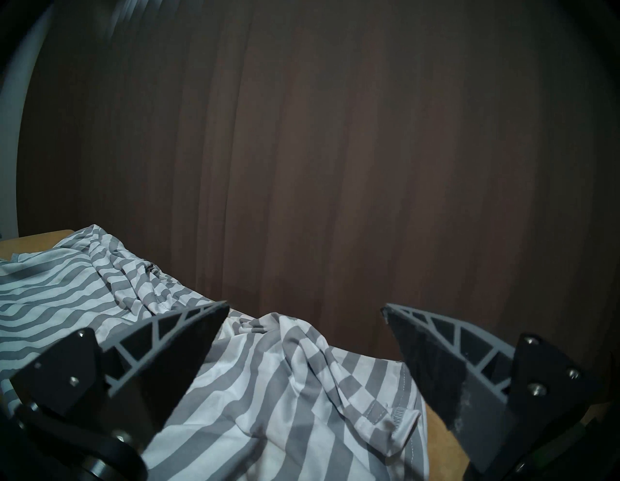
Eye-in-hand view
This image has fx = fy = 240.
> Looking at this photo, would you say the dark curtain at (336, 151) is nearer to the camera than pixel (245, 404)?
No
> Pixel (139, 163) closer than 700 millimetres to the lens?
No
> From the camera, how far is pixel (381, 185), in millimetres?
695 millimetres
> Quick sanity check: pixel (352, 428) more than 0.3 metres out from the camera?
No
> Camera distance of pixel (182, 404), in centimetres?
16.4 centimetres
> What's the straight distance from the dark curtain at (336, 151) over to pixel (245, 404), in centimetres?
71.4 centimetres
